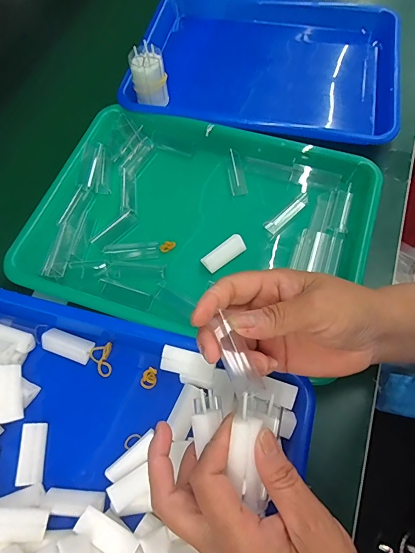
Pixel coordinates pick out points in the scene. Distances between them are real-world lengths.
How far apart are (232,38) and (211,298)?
451mm

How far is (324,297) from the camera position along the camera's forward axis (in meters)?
0.23

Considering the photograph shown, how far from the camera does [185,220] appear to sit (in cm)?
40.1

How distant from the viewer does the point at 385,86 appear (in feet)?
1.47

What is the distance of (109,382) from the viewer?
332 millimetres

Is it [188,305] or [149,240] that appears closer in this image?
[188,305]

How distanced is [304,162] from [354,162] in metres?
0.05

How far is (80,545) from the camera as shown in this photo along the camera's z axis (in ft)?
0.82

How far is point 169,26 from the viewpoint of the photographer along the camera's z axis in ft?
1.72

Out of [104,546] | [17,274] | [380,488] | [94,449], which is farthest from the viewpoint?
[17,274]

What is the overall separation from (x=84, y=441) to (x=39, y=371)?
0.07m

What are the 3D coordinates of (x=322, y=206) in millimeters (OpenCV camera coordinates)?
(126, -77, 404)

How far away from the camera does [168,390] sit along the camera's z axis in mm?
321

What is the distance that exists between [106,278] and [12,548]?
0.720 feet

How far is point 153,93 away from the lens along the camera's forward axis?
1.447ft

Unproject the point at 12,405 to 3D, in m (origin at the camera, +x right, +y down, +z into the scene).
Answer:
(-0.161, 0.107, 0.304)

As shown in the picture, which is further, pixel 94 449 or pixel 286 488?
pixel 94 449

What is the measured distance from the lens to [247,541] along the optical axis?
0.590ft

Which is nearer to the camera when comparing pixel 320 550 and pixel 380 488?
pixel 320 550

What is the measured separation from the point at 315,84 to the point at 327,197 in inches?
7.12

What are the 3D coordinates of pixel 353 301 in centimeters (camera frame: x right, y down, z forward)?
(9.3, 1.6, 23.6)

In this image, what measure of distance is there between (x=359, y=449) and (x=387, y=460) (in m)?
0.02

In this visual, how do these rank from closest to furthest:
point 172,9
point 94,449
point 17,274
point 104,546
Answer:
point 104,546
point 94,449
point 17,274
point 172,9
